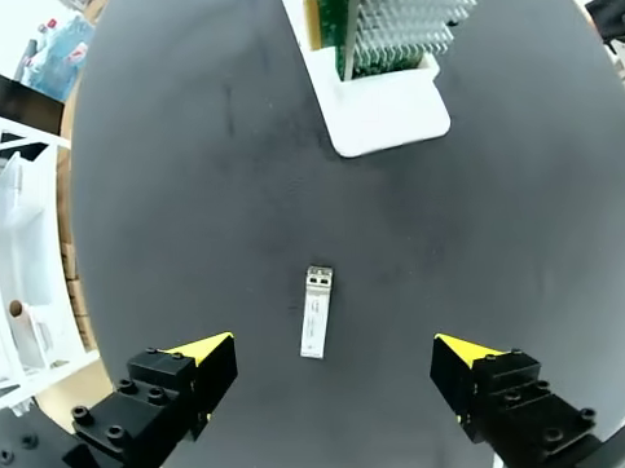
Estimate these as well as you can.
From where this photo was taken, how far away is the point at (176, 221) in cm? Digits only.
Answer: 17.1
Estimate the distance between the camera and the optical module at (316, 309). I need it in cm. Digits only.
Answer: 15.6
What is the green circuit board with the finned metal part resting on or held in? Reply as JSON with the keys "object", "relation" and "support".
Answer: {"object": "green circuit board with finned metal part", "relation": "on", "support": "white holder"}
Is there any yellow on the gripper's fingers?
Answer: Yes, there is.
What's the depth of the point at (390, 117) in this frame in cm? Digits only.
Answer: 15.8
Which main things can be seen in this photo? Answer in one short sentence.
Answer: A small silver plug-in module, a green circuit board with metal fins in a white holder, a dark grey table, two black and yellow gripper fingers, and some clear plastic bottles are in view.
